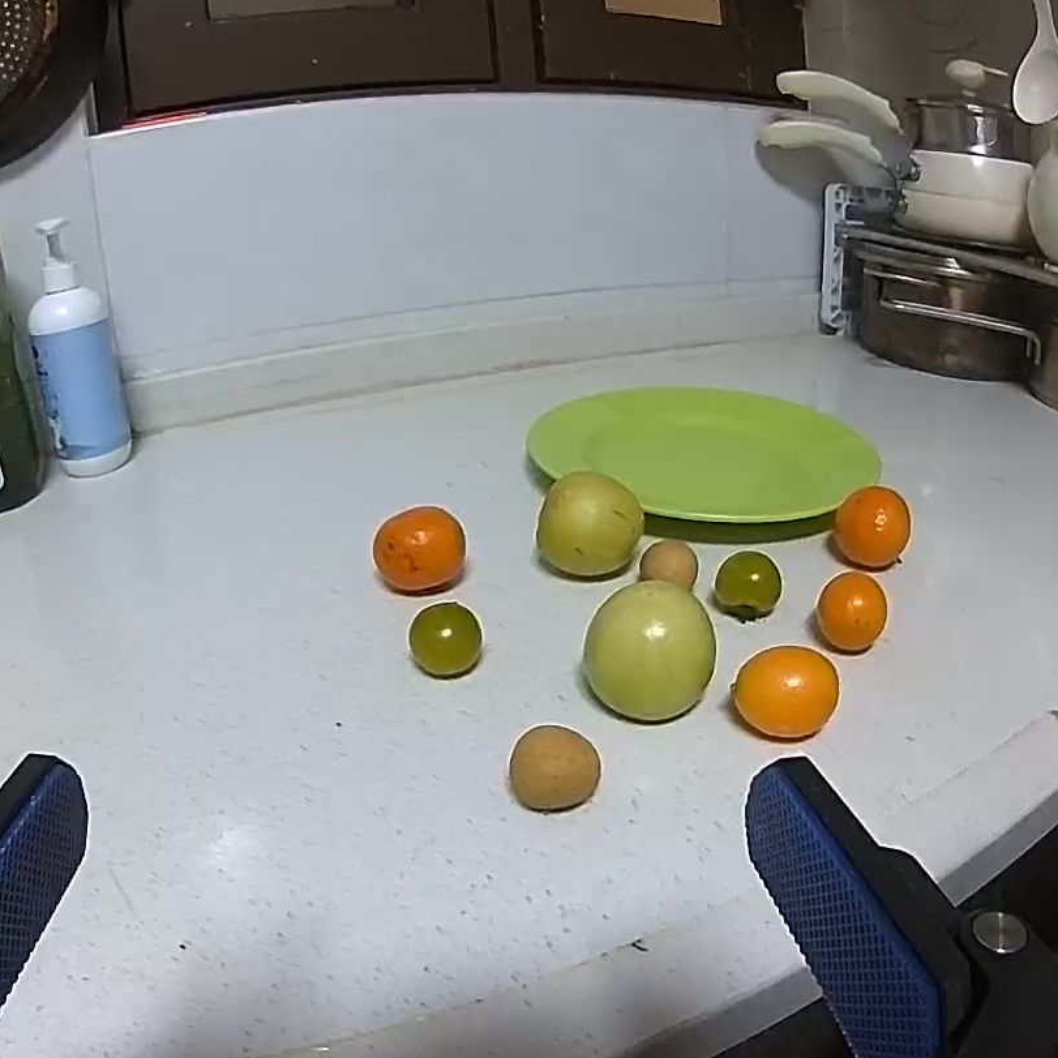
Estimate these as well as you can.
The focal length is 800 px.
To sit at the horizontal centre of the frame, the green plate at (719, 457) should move left.
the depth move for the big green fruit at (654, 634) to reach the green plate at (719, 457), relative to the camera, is farther
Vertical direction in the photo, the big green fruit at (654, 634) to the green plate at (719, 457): up.
